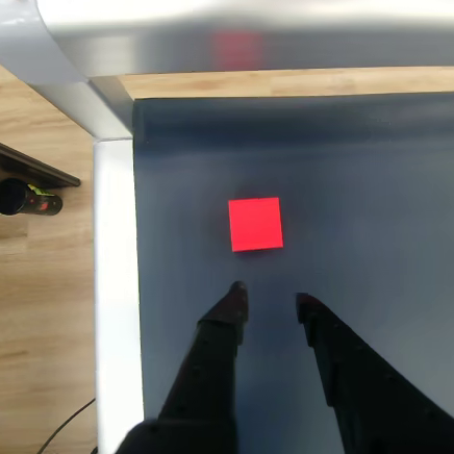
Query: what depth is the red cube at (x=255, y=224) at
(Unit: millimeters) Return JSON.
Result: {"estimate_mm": 151}
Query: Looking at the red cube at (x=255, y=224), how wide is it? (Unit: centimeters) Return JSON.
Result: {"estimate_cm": 3.0}
